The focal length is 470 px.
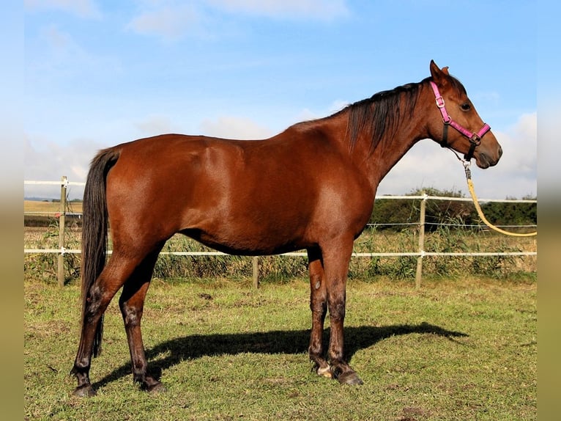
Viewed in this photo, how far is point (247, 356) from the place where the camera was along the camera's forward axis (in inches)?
198

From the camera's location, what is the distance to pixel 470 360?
5055 mm

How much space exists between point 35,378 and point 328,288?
108 inches

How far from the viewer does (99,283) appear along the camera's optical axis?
3809 millimetres

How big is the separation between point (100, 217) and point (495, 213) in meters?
13.1

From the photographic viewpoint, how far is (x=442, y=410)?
3.64 m

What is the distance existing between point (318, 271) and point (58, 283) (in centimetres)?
595

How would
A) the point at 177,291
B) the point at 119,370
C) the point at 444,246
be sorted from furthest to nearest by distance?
the point at 444,246
the point at 177,291
the point at 119,370

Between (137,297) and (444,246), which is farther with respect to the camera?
(444,246)

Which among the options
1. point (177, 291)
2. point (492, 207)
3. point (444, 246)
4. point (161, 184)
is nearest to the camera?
point (161, 184)

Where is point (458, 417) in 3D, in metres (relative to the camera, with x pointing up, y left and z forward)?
(-1.53, -1.31, 3.50)

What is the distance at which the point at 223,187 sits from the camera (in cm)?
398

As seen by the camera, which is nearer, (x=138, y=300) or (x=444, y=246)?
(x=138, y=300)

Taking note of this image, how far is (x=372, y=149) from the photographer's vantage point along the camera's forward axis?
15.3 ft

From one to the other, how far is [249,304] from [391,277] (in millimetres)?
3633

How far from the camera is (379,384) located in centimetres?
422

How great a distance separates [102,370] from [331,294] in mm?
2272

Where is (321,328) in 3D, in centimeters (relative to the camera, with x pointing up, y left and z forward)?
(-121, -42, 487)

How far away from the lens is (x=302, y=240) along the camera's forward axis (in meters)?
4.43

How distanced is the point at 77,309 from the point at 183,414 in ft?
14.4

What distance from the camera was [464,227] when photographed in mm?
11711

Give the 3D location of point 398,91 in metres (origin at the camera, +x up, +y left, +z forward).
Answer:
(1.20, -1.19, 4.79)

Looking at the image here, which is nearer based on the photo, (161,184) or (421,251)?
(161,184)
